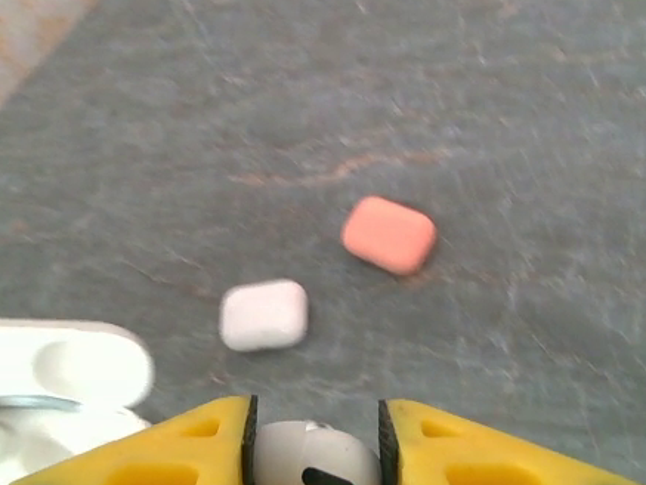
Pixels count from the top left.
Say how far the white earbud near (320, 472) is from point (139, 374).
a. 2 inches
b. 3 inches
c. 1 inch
b
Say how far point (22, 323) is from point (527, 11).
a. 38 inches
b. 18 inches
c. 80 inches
b
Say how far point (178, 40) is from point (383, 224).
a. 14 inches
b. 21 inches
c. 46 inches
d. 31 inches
a
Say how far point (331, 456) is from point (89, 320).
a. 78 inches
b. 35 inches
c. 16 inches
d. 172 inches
c
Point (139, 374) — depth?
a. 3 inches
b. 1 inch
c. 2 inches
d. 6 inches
d
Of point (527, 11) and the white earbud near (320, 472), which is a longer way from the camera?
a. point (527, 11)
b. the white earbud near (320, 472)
a
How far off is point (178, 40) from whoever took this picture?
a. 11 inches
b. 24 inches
b
